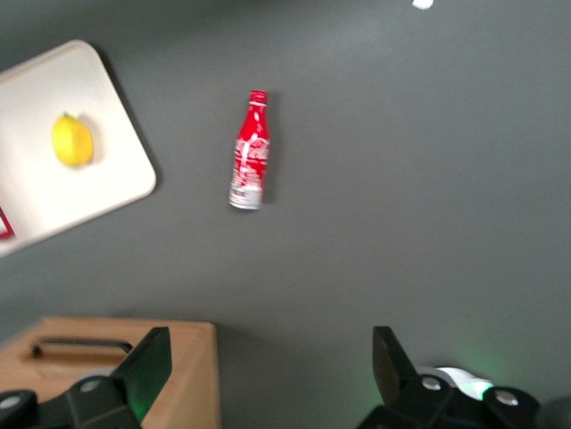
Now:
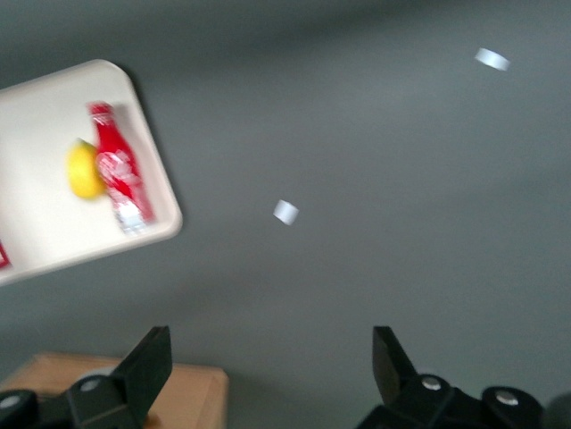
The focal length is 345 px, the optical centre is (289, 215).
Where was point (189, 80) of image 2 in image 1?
[152, 51]
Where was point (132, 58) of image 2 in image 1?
[101, 36]
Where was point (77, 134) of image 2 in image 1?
[61, 108]
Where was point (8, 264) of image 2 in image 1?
[11, 233]
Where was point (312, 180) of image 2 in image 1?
[271, 132]
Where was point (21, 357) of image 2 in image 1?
[30, 320]
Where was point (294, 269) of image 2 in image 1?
[264, 219]
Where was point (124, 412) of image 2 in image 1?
on the gripper
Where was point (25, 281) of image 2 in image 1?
[27, 248]
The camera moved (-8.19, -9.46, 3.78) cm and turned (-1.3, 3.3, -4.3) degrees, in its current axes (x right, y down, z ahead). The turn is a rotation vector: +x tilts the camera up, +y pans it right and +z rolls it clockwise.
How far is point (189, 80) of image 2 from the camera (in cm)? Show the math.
Same point in image 1: (152, 51)
Lens distortion: small
With the camera's turn undone = (152, 51) rotated by (1.3, -3.3, 4.3) degrees = (140, 26)
Disparity in y = 26 - 80 = -54 px
Pixels from centre = 26 - 215 = -189 px
Depth = (focal length × move down - pixels from centre × move ahead) / disparity = (345 × (-9.46) - (-189) × 3.78) / (-54) = (-3263.7 - (-714.42)) / (-54) = -2549.28 / (-54) = 47.2 cm
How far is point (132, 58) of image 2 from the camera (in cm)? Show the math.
Same point in image 1: (101, 36)
Lens distortion: small
With the camera's turn undone = (101, 36) rotated by (1.3, -3.3, 4.3) degrees = (87, 5)
Disparity in y = 5 - 58 = -53 px
Pixels from centre = 5 - 215 = -210 px
Depth = (focal length × move down - pixels from centre × move ahead) / disparity = (345 × (-9.46) - (-210) × 3.78) / (-53) = (-3263.7 - (-793.8)) / (-53) = -2469.9 / (-53) = 46.6 cm
